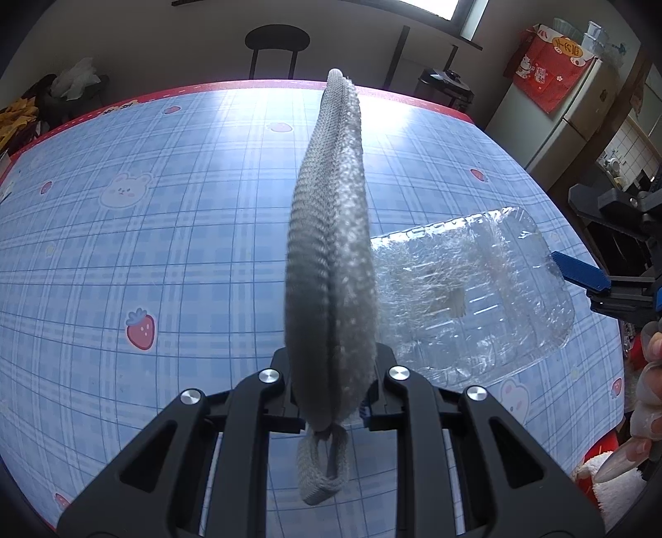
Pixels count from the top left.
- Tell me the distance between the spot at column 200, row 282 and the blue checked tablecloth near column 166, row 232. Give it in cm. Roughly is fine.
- 6 centimeters
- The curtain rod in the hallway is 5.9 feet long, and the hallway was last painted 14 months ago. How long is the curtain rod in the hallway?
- 5.9 feet
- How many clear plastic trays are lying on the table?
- There is one clear plastic tray on the table.
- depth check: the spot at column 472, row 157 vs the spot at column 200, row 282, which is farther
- the spot at column 472, row 157
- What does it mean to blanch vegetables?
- Boil them briefly, then cool them in ice water.
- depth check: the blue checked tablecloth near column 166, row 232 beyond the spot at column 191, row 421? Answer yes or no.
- yes
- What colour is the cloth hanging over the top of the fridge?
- The cloth over the fridge is red.
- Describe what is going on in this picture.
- A black gripper holds a pale grey, textured sponge-like item with a small loop above a table with a patterned cover, with a room and a fridge in the background.
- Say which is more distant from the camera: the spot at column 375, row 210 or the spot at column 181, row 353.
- the spot at column 375, row 210
